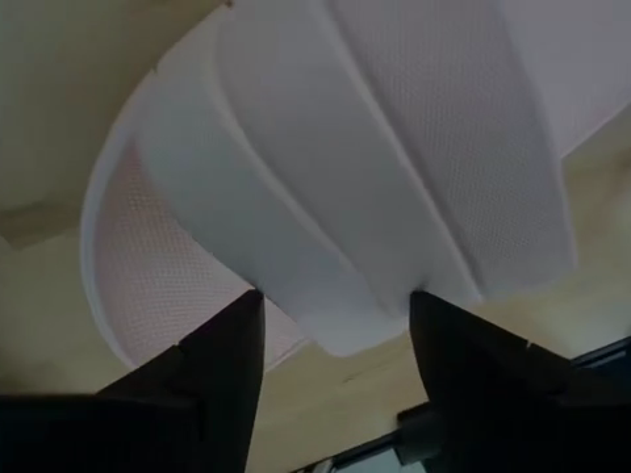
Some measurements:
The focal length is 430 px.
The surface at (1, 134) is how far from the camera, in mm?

109

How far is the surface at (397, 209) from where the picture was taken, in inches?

4.6

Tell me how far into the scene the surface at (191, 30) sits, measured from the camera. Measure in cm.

10.7

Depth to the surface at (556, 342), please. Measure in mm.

259

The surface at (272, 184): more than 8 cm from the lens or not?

yep

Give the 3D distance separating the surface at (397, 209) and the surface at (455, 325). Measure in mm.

41

